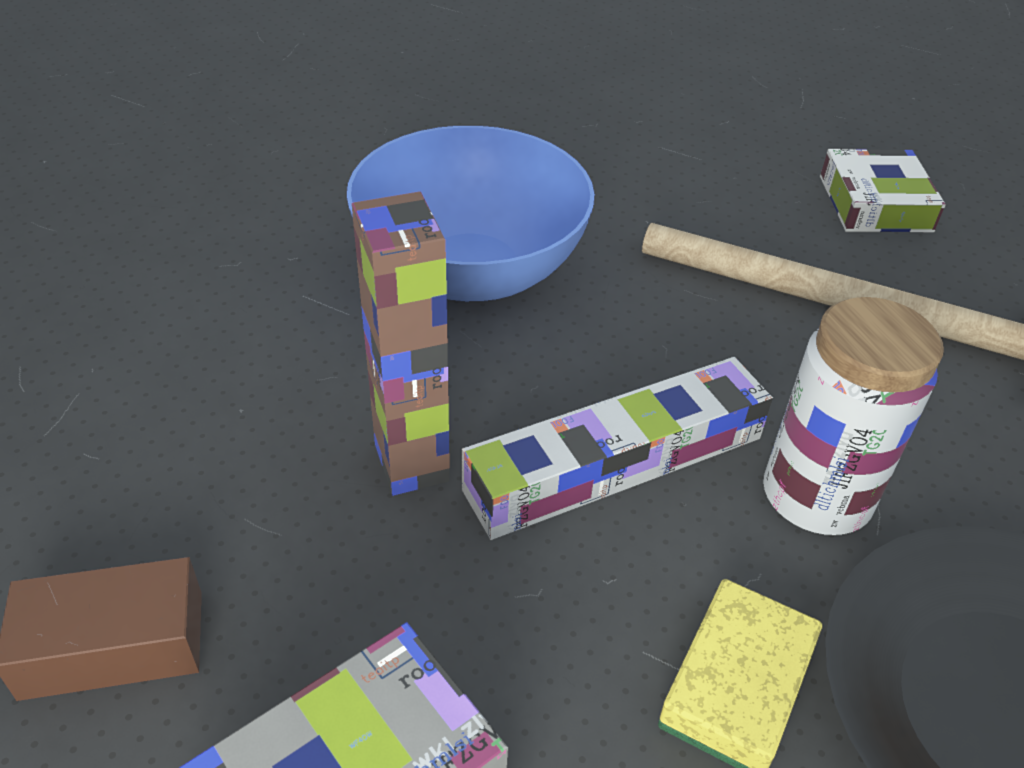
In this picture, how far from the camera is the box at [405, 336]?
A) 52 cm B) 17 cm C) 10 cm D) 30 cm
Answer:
A) 52 cm
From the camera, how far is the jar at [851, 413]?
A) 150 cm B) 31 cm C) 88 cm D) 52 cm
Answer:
D) 52 cm
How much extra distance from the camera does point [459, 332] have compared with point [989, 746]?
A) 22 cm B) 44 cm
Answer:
A) 22 cm
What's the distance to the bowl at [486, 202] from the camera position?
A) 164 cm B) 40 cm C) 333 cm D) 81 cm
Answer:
D) 81 cm
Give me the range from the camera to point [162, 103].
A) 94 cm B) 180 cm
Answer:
A) 94 cm
